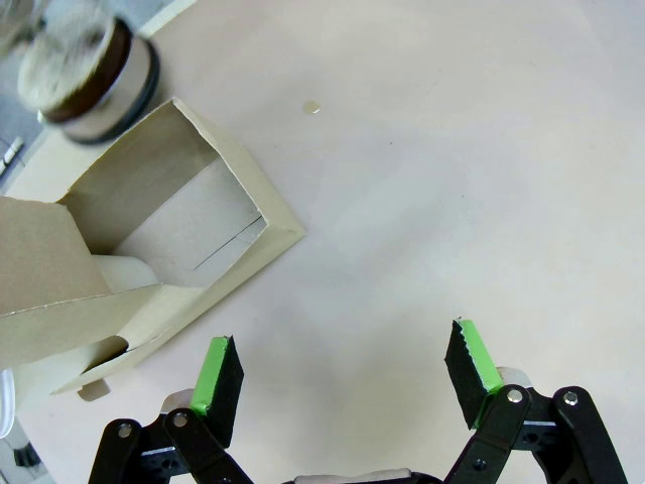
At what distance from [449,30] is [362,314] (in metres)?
0.225

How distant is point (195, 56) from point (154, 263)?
0.572ft

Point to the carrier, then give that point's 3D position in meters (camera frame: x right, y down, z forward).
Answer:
(152, 253), at (-0.131, 0.005, 0.262)

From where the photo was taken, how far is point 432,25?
24.0 cm

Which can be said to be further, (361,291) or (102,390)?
(102,390)

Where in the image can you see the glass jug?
(92, 66)

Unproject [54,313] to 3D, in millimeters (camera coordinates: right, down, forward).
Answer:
(-104, 26, 114)

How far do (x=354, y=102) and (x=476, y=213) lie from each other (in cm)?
11.5

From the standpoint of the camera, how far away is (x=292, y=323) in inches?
9.66

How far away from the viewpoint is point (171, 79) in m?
0.269

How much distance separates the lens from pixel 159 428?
0.093 meters

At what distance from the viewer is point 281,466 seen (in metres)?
0.241

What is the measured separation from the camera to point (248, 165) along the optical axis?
215 millimetres

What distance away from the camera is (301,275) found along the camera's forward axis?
24.6 cm

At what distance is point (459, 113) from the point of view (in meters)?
0.235

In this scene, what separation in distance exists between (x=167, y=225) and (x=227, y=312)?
8.1 cm

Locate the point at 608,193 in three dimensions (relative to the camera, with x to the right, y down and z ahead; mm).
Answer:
(217, -41, 215)

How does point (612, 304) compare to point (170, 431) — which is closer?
point (170, 431)
